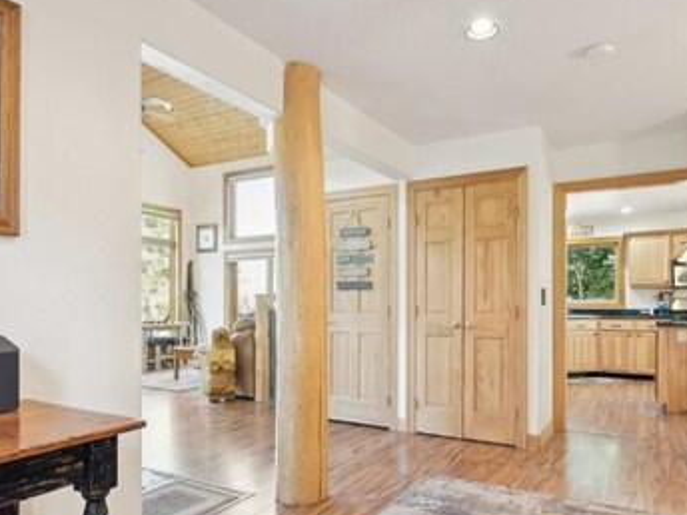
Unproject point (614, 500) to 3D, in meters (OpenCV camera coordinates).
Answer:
(1.53, 1.38, 2.70)

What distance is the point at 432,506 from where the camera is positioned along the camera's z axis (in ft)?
8.59

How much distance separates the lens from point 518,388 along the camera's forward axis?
12.3ft

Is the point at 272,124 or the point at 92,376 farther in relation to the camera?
the point at 272,124

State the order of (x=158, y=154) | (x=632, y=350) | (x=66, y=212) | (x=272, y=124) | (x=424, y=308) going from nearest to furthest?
(x=66, y=212) < (x=272, y=124) < (x=424, y=308) < (x=632, y=350) < (x=158, y=154)

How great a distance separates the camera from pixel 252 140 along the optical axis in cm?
778

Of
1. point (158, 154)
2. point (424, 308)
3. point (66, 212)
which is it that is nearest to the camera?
point (66, 212)

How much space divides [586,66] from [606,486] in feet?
8.12

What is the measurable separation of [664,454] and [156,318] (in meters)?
7.35

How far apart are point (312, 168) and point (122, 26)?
1123 mm

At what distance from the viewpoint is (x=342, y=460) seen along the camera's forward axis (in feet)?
11.3

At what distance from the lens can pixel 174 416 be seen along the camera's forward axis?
4819 mm

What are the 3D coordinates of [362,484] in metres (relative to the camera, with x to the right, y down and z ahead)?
(0.12, 1.41, 2.98)

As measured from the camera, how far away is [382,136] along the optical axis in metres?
3.94

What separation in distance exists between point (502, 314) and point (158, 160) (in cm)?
648

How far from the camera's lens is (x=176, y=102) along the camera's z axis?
7255mm

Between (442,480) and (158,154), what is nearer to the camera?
(442,480)

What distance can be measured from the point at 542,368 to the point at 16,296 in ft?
12.0

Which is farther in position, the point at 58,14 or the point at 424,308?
the point at 424,308

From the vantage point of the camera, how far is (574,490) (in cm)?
286

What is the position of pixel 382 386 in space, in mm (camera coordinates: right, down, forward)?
(345, 1156, 4331)

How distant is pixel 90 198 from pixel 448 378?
3.08 m

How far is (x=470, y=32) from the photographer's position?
102 inches
